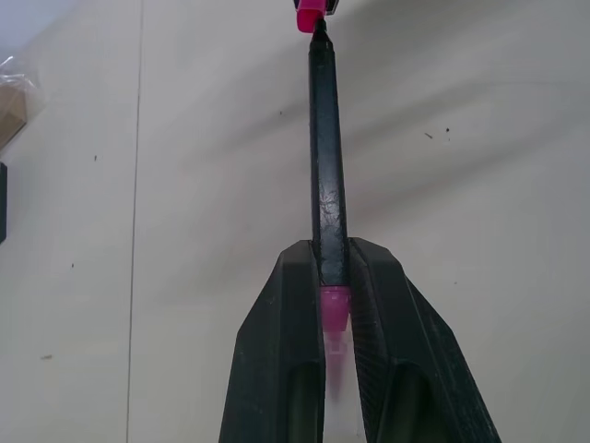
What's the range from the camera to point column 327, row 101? 10.8 centimetres
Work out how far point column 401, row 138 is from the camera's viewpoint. 19.5 centimetres
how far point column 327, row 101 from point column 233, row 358 7.7 centimetres
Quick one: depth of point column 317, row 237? 9.6 centimetres
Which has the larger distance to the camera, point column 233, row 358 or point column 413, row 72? point column 413, row 72
